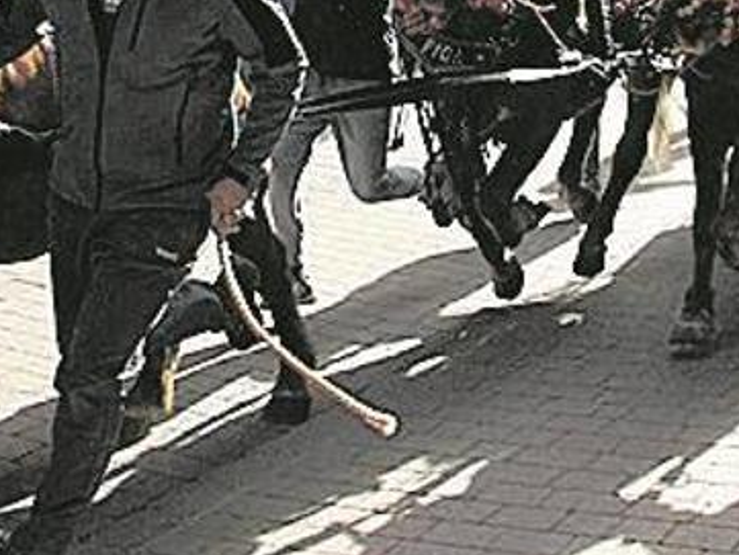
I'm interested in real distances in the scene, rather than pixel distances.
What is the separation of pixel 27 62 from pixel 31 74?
0.14 ft

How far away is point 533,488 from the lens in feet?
22.5

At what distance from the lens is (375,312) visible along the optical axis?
9.22m

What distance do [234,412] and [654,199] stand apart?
14.8 ft

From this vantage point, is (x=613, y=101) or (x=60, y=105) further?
(x=613, y=101)

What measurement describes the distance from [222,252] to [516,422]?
5.08 feet

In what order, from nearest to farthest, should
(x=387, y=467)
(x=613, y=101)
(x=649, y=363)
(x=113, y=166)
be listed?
(x=113, y=166)
(x=387, y=467)
(x=649, y=363)
(x=613, y=101)

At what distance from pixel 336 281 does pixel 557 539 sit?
3518 millimetres

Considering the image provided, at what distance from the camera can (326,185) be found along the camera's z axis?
12215 mm

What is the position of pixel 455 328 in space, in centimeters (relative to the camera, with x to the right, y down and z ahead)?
(34, 20, 894)

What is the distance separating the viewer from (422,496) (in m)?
6.81

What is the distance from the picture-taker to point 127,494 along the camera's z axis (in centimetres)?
681

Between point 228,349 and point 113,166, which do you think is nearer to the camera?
point 113,166

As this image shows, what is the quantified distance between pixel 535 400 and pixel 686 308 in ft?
3.00

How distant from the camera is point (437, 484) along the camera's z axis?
6922mm

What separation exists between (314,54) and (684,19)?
4.63 ft

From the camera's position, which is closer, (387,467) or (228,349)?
(387,467)

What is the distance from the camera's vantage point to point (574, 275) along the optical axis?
9.75 m

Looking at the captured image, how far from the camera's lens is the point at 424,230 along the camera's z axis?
10.9 m

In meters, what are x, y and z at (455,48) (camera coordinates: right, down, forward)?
(0.33, -0.88, 8.77)

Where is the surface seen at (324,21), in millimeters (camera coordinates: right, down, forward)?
(-168, -955, 8508)

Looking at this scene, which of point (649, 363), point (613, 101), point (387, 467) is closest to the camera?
point (387, 467)

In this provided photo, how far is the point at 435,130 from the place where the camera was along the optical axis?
889 centimetres
